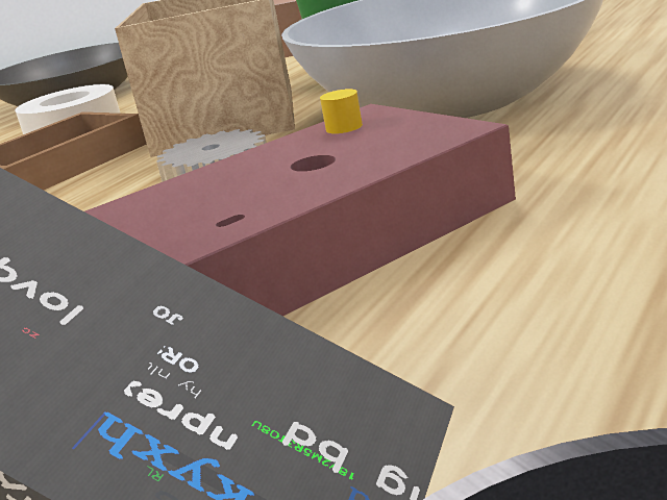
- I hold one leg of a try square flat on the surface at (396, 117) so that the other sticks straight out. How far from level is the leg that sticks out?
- 90°
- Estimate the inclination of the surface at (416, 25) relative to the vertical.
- 33°
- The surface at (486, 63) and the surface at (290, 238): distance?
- 15.7 cm
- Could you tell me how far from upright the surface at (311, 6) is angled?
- 8°
